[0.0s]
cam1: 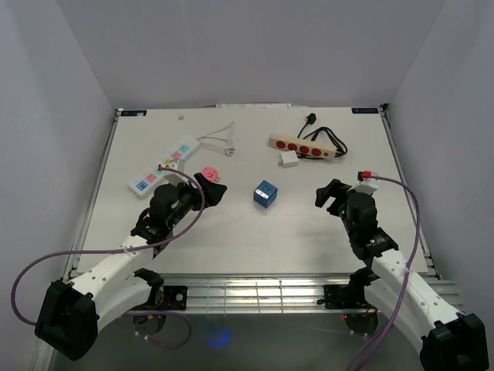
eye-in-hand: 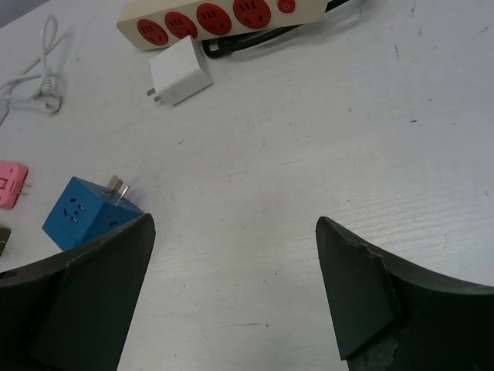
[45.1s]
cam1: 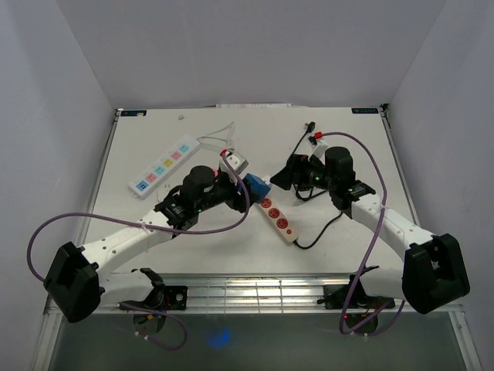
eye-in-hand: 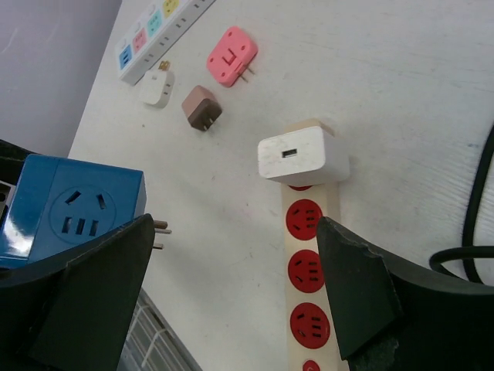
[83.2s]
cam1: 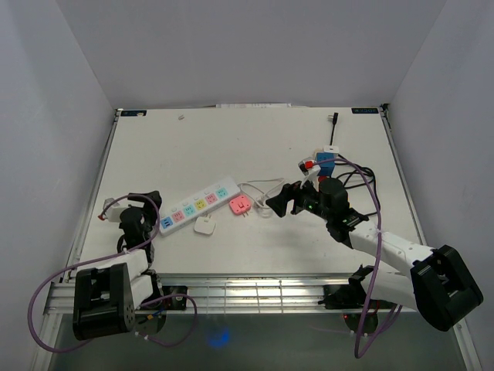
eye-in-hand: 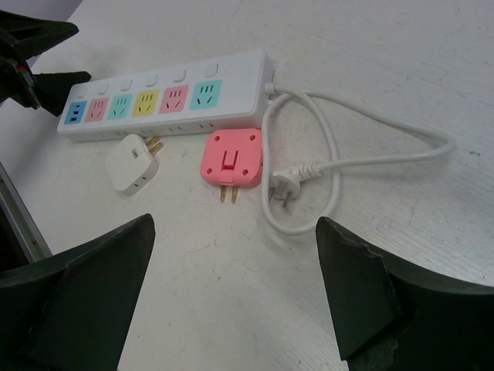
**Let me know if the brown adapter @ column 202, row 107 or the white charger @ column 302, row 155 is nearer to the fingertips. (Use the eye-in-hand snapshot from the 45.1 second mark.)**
white charger

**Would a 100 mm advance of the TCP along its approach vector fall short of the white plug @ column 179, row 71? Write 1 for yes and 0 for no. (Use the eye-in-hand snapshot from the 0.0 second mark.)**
1

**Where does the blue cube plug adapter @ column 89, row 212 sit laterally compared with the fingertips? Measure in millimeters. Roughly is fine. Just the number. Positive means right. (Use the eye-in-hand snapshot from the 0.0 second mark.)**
-136

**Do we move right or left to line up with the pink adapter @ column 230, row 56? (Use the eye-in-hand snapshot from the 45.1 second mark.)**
left

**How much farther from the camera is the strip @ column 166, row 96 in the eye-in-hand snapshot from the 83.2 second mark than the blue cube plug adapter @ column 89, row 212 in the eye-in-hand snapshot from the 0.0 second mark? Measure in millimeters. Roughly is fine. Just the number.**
72

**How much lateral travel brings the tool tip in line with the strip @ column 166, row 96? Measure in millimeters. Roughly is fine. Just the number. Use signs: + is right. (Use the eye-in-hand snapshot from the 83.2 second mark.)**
-87

